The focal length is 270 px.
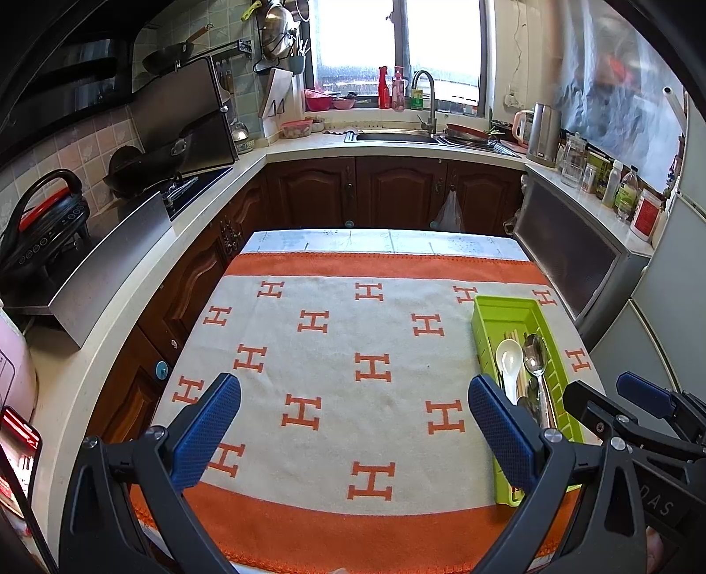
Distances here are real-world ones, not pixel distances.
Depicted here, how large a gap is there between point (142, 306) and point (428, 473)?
49.2 centimetres

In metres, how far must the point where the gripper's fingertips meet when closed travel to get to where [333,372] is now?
0.23

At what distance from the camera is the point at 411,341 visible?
0.39 meters

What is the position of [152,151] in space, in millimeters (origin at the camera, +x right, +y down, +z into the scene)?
(-548, -408, 513)

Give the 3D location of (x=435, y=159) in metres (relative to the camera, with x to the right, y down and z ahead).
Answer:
(0.331, -0.551, 0.928)

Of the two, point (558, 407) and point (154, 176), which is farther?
point (154, 176)

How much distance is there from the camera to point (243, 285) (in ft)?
1.61

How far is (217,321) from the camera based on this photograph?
1.400 feet

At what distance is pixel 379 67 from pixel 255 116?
765mm

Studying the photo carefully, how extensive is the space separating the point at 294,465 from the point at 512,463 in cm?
26.5

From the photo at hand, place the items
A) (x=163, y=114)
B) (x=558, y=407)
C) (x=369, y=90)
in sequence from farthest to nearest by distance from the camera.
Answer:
(x=369, y=90), (x=163, y=114), (x=558, y=407)

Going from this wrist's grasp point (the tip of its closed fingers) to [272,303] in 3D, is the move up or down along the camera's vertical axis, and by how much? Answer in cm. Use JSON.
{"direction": "up", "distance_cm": 2.8}

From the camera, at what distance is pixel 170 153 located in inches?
21.71

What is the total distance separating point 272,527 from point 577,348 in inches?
20.59

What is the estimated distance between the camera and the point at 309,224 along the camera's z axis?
1.15 metres

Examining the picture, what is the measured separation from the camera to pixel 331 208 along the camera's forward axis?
109.0 cm

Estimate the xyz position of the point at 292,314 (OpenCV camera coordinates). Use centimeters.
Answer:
(-9.6, 2.4, 43.5)

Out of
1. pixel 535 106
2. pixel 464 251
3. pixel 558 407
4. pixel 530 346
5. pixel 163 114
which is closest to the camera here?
pixel 558 407

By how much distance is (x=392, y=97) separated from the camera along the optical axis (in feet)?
3.93

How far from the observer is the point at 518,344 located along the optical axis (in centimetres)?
33.6

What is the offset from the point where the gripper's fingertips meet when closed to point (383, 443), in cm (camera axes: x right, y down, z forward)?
(3.7, 13.0, 15.0)

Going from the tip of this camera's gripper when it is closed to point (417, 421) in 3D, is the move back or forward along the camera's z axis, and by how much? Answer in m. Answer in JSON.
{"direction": "forward", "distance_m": 0.167}

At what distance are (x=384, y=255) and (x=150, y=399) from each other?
55.1cm

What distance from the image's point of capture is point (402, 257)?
538mm

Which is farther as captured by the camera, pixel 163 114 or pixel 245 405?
pixel 163 114

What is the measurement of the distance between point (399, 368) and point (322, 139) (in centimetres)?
108.6

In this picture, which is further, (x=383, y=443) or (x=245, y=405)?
(x=245, y=405)
